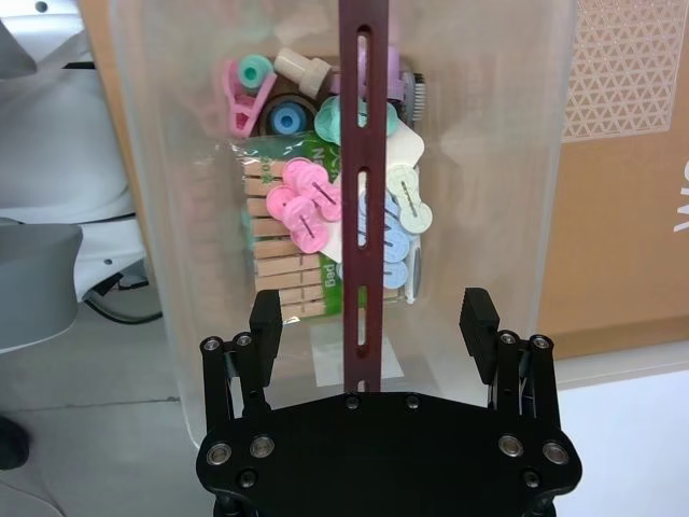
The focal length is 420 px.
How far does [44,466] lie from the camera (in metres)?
1.015

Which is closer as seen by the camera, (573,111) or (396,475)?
(396,475)

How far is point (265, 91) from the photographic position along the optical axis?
0.296 m

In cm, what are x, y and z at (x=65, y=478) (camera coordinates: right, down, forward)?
(-68.4, 54.2, 103.3)

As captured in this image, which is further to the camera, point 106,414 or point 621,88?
point 106,414

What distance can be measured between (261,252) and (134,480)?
1.046 metres

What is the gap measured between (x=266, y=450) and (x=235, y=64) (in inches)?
10.65

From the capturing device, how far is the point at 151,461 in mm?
1046

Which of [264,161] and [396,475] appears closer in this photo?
[396,475]

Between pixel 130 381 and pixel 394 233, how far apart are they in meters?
0.893

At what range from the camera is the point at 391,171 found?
12.19 inches

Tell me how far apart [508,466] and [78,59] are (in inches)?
20.12

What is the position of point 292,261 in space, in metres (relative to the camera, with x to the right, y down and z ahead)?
(-0.038, 0.002, 0.323)

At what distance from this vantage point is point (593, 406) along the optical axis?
0.414 metres

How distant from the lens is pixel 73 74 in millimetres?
425

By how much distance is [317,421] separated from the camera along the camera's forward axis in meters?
0.116

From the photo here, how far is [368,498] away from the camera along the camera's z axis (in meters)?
0.097
